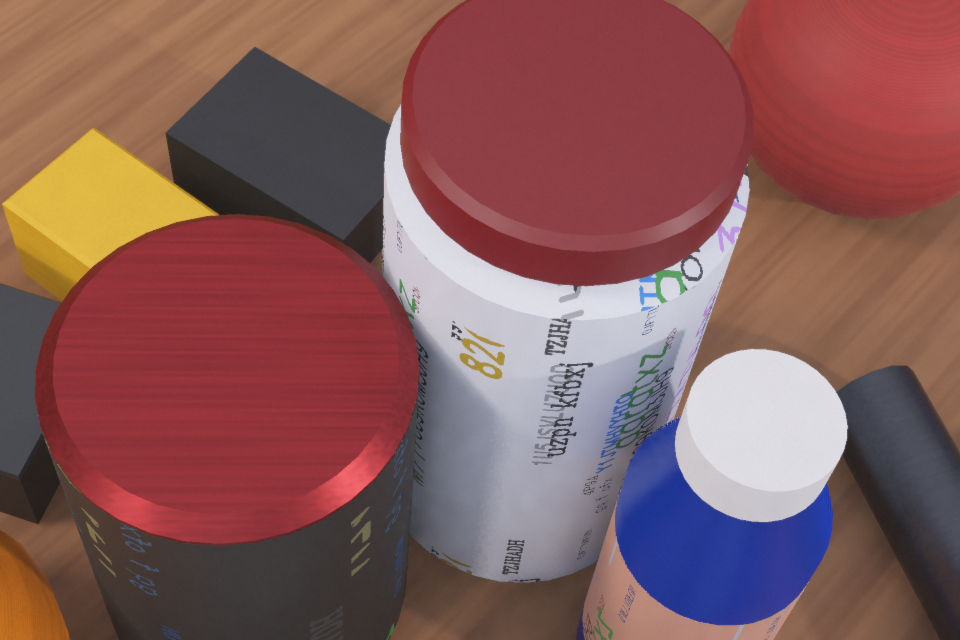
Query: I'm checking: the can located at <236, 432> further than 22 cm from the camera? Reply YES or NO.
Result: YES
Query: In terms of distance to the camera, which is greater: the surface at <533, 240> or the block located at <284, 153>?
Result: the block located at <284, 153>
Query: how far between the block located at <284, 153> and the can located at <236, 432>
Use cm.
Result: 15.7 cm
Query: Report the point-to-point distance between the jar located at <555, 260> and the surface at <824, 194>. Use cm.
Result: 18.0 cm
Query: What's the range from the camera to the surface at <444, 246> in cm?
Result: 29.1 cm
